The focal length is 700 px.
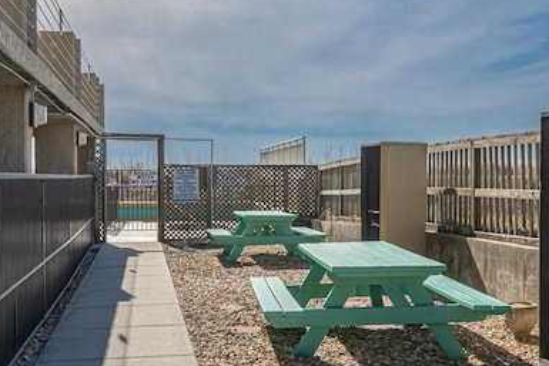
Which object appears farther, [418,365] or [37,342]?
[37,342]

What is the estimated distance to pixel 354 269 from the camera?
17.5 ft

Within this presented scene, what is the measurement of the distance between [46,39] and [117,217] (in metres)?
9.75

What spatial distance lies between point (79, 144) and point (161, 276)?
5.73m

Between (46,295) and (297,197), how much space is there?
10.1 meters

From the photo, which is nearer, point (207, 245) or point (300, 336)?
point (300, 336)

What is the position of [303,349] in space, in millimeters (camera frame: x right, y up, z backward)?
(230, -1326, -5571)

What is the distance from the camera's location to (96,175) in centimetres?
1604

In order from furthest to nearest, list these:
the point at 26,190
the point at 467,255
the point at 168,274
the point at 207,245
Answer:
the point at 207,245, the point at 168,274, the point at 467,255, the point at 26,190

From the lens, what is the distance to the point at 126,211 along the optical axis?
2502cm

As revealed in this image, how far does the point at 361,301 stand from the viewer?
8.00 metres

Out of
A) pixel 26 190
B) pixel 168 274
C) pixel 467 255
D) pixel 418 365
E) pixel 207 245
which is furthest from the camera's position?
pixel 207 245

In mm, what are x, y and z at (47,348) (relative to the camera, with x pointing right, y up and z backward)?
(-1885, -1385, -6088)

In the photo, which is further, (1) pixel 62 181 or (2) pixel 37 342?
(1) pixel 62 181

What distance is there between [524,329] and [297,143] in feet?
40.9

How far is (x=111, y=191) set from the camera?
19.6 meters

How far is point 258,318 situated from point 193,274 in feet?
12.7

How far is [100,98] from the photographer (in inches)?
871

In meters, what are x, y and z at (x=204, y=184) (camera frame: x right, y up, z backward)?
(-1.67, -0.03, -17.24)

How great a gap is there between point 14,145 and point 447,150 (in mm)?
5393

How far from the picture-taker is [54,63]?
47.4 feet

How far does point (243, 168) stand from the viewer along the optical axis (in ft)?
56.9

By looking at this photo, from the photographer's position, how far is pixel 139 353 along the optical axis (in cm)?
575
